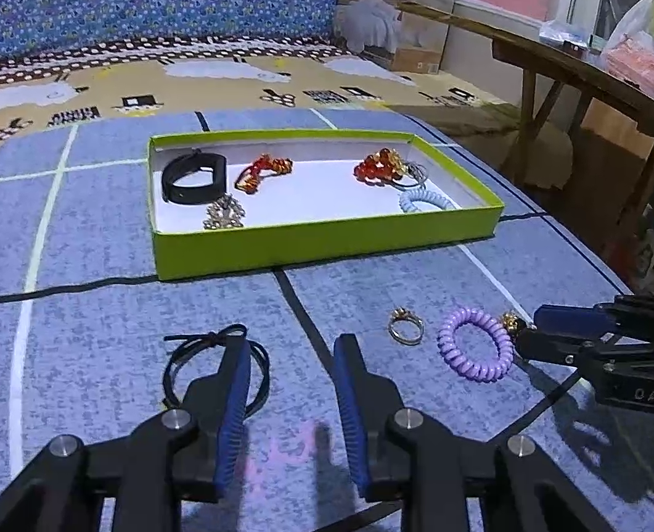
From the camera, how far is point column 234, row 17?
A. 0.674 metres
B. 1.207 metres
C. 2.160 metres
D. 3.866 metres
B.
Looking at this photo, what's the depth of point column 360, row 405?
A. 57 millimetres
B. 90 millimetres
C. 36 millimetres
B.
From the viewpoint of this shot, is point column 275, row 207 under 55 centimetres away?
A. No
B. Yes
B.
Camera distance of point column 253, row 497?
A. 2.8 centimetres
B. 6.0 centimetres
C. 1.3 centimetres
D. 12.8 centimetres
D.
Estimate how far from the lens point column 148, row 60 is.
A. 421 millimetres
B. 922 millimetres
B.
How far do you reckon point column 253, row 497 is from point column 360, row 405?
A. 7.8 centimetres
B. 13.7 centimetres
A.
